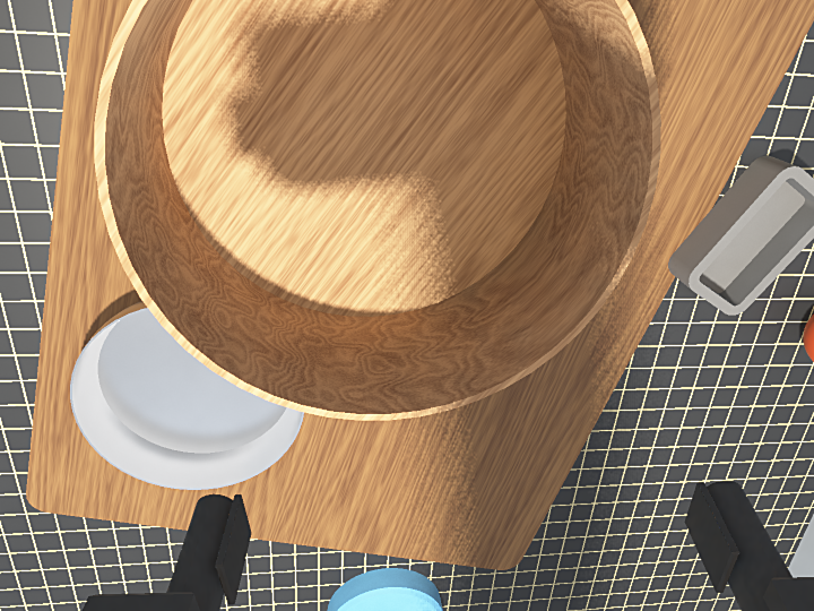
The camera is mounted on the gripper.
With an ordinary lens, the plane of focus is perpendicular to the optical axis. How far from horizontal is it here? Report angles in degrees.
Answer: 28°
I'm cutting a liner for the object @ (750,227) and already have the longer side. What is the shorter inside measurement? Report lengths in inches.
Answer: 1.4 inches
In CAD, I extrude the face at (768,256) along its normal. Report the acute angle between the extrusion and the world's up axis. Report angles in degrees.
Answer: 90°
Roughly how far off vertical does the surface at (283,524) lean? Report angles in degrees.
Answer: 90°
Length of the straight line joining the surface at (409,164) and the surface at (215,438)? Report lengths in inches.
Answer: 8.4 inches
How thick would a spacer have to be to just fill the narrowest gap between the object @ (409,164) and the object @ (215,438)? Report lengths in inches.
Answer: 0.2 inches
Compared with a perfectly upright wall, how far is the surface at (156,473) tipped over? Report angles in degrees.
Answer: 5°
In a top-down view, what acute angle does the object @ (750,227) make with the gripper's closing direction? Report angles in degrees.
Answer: 54°
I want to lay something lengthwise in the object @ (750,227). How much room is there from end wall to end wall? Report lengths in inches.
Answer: 2.9 inches
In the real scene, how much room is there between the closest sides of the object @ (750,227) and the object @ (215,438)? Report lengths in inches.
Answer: 9.2 inches
